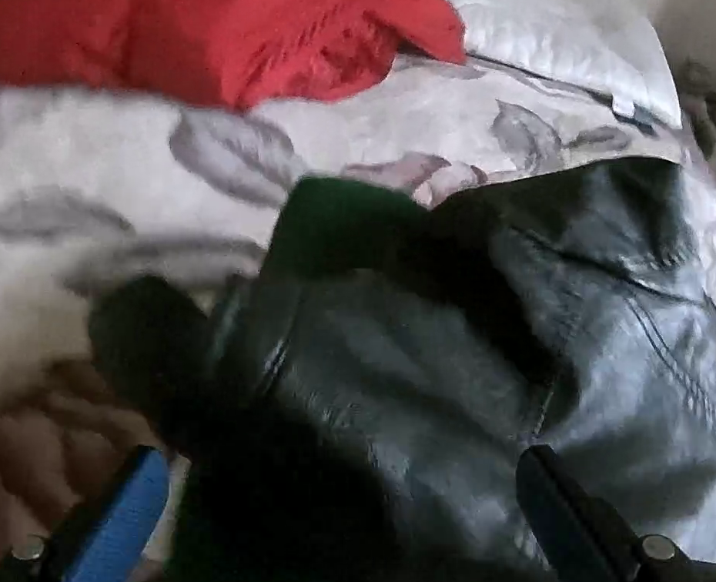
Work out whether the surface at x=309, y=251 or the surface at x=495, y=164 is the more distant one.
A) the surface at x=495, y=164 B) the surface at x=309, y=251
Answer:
A) the surface at x=495, y=164
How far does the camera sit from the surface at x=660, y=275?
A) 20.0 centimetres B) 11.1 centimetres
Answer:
A) 20.0 centimetres
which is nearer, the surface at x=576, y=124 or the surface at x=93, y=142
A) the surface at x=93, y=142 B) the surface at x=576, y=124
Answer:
A) the surface at x=93, y=142
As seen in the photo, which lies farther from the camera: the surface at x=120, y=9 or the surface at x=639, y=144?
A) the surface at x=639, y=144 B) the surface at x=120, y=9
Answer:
A) the surface at x=639, y=144
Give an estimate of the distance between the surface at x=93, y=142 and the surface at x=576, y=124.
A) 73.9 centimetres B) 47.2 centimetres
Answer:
A) 73.9 centimetres
